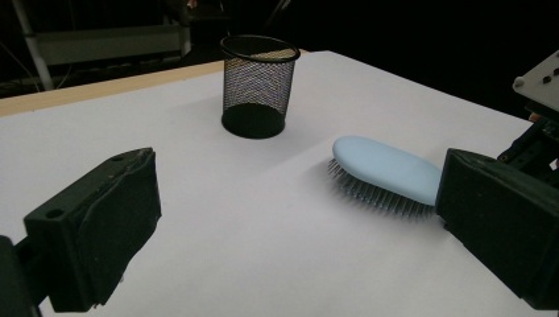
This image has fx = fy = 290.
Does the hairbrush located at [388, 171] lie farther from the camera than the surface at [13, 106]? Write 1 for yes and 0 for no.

0

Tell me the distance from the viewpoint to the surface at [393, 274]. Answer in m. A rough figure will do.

Approximately 0.22 m.

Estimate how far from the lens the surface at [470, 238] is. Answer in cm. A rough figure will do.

I'd say 8 cm.

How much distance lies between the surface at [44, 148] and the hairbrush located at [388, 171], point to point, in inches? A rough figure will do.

I get 13 in.

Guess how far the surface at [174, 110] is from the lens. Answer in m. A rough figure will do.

Somewhere near 0.38 m.

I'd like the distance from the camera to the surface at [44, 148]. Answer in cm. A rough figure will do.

29 cm.

